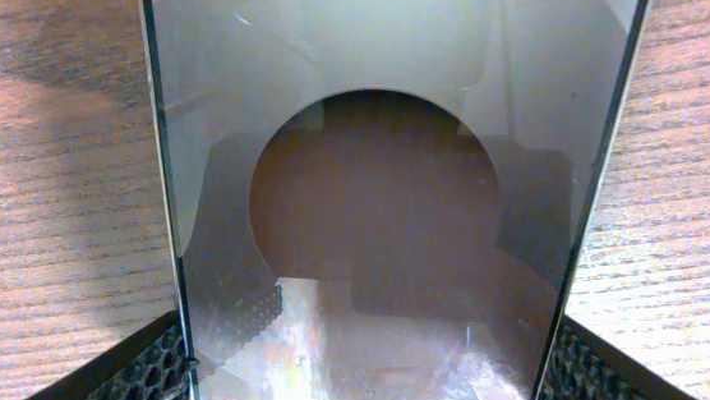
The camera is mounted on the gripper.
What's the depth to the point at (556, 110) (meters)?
Approximately 0.073m.

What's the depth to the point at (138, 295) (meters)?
Approximately 0.095m.

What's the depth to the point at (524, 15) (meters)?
Approximately 0.068m.

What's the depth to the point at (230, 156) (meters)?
Approximately 0.078m.

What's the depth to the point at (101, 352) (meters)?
Approximately 0.102m.

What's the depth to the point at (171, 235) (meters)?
Approximately 0.088m.

